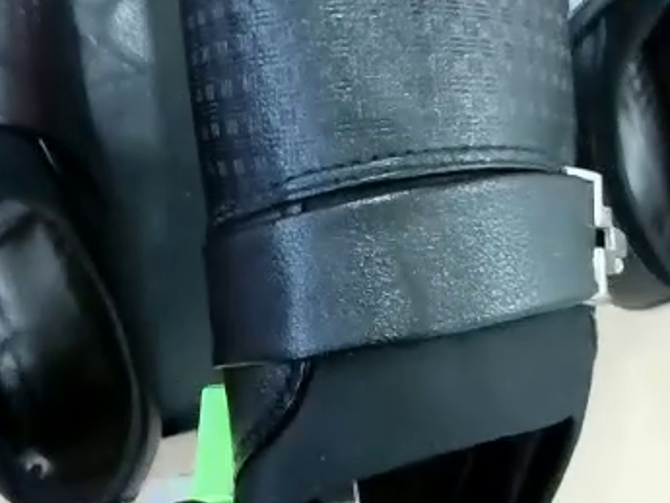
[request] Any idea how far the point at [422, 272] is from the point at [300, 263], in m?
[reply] Around 0.017 m
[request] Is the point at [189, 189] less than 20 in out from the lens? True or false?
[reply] True
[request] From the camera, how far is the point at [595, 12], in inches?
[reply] Around 8.4 in
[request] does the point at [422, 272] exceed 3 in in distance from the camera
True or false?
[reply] True
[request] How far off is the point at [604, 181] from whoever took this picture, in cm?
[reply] Around 22.9 cm
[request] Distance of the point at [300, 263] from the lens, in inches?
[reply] Around 3.8 in
